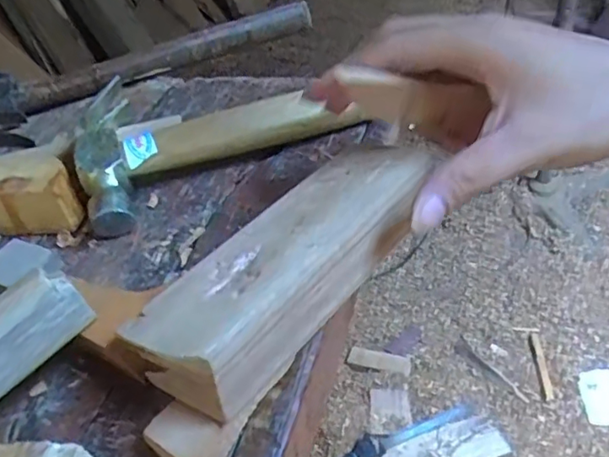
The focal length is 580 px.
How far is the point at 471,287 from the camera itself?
1508 mm

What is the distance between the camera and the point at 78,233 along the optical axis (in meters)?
0.38

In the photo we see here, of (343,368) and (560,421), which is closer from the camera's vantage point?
(560,421)

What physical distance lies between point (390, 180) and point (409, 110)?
0.131 feet

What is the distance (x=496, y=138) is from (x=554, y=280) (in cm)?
135.3

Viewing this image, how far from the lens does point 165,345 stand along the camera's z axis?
226 millimetres

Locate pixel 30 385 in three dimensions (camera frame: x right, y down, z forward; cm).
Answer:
(-13.4, 7.7, 28.5)

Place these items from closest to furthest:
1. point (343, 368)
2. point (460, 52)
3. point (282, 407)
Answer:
point (282, 407), point (460, 52), point (343, 368)

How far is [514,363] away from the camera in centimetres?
131.0

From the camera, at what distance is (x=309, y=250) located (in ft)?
0.84

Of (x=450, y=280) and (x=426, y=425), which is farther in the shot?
(x=450, y=280)

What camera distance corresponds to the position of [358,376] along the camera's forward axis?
4.275 feet

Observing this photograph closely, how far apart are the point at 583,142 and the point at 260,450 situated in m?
0.20

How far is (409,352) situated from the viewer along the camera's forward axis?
4.464ft

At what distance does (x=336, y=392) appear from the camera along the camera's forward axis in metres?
1.27

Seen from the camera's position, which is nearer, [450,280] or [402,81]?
[402,81]

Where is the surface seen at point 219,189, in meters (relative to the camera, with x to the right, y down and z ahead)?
(-0.057, -0.026, 0.390)

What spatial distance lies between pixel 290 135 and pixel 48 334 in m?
0.21

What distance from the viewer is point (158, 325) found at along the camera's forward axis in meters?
0.24

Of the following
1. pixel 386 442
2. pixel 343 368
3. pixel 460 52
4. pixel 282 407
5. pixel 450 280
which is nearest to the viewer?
pixel 282 407

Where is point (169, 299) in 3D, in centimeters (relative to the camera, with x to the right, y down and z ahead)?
(-5.9, 3.1, 25.4)

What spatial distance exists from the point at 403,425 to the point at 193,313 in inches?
41.18

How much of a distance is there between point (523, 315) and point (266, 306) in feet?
4.27
